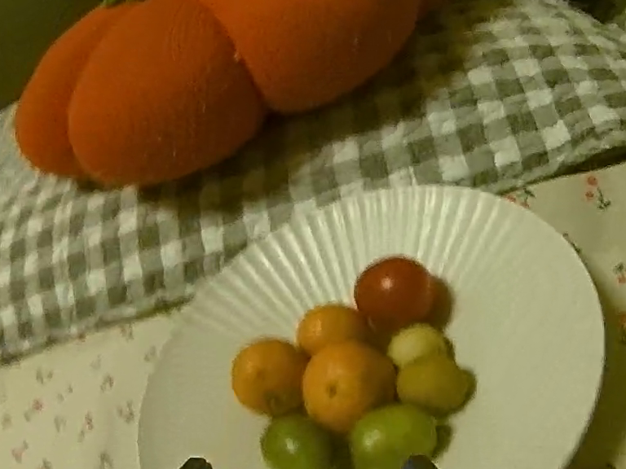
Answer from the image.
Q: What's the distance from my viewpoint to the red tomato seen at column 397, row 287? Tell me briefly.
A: Approximately 27.0 cm.
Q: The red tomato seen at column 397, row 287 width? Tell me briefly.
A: Looks like 3.8 cm.
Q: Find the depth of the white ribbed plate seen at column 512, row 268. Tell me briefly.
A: I'd say 26.2 cm.
